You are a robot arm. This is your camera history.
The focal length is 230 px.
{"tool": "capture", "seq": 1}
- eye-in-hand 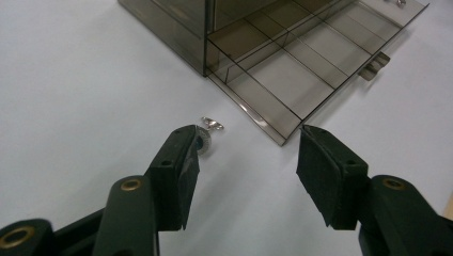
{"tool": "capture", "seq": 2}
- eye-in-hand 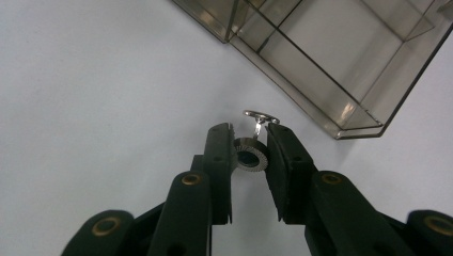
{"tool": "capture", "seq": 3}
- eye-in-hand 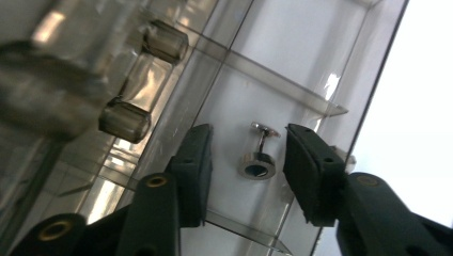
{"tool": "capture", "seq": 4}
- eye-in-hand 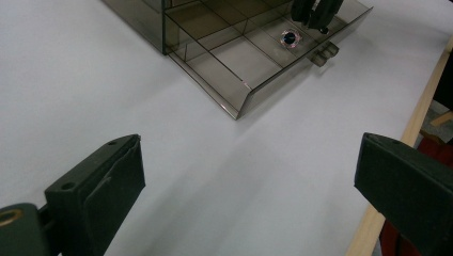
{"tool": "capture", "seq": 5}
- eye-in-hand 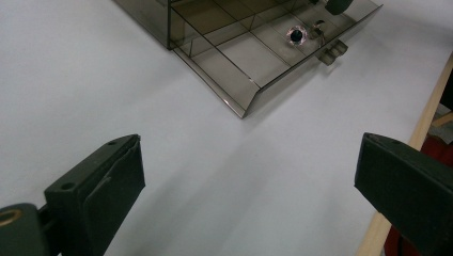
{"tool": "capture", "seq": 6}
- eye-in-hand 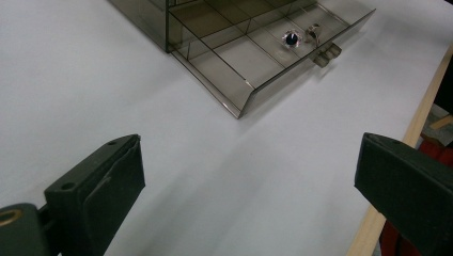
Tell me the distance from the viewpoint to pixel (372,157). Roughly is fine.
Somewhere near 8 cm.
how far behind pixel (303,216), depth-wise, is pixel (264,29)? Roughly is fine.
10 cm.
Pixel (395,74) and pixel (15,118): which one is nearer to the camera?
That would be pixel (15,118).
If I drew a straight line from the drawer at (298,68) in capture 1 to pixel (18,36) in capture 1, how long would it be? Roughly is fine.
24 cm
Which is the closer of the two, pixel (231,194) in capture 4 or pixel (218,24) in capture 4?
Pixel (231,194) in capture 4 is the nearer one.
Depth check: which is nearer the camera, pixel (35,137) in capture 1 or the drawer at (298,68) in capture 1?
Pixel (35,137) in capture 1 is closest.
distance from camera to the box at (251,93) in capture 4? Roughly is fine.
It's 15 cm away.
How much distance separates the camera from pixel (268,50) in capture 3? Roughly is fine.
The depth is 13 cm.
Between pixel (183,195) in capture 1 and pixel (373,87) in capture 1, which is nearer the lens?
It looks like pixel (183,195) in capture 1 is nearer.
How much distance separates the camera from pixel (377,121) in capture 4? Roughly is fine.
Roughly 20 cm from the viewpoint.
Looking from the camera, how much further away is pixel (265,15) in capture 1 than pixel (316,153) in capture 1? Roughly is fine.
That's about 15 cm.
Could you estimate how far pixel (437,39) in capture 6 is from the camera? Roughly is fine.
Its depth is about 33 cm.
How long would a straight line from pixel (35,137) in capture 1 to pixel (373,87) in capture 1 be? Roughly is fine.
Looks like 26 cm.
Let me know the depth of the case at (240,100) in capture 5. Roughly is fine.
16 cm.
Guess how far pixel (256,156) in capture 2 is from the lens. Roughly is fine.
The camera is 9 cm from pixel (256,156) in capture 2.
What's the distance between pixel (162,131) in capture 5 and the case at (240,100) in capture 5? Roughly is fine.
The distance is about 6 cm.
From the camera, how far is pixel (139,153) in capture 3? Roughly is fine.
Depth: 11 cm.
